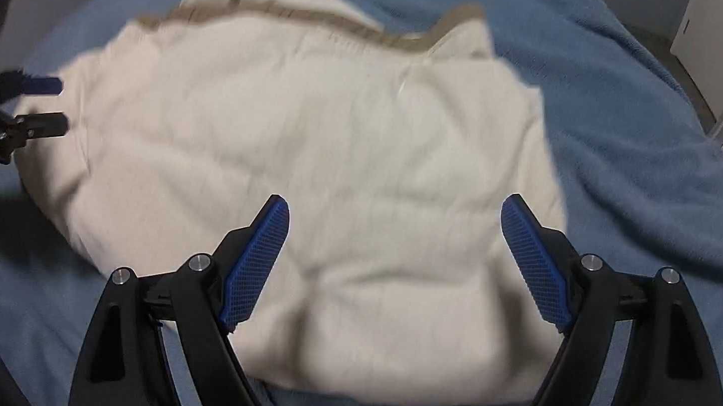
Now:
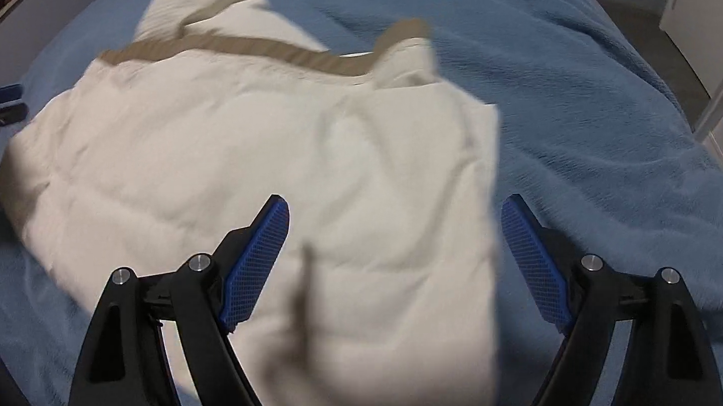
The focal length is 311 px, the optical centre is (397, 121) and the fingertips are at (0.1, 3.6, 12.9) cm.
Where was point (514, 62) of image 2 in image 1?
[549, 56]
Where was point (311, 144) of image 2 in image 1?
[373, 108]
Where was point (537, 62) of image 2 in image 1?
[570, 58]
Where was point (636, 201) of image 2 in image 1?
[662, 181]
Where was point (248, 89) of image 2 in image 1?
[309, 54]
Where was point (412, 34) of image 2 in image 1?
[471, 16]
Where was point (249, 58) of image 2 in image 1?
[311, 27]
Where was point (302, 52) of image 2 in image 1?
[361, 28]
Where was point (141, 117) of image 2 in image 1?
[193, 71]
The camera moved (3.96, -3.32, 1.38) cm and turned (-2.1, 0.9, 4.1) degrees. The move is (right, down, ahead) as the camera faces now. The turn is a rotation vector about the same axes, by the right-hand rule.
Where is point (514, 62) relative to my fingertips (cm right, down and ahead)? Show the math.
In image 1: (549, 56)
Lens distortion: too large to triangulate
Estimated depth ≈ 27.0 cm
Right of the camera ≈ 10.8 cm
Down from the camera ≈ -5.5 cm
From the fingertips = (right, down, depth) - fingertips = (10.8, -5.5, 27.0) - (0.1, 3.6, 12.9) = (10.7, -9.1, 14.1) cm
Between the fingers? no
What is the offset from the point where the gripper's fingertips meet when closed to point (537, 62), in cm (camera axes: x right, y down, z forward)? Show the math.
In image 1: (570, 58)
Lens distortion: too large to triangulate
Estimated depth ≈ 26.6 cm
Right of the camera ≈ 13.1 cm
Down from the camera ≈ -5.6 cm
From the fingertips = (right, down, depth) - fingertips = (13.1, -5.6, 26.6) - (0.1, 3.6, 12.9) = (13.0, -9.2, 13.7) cm
Between the fingers? no
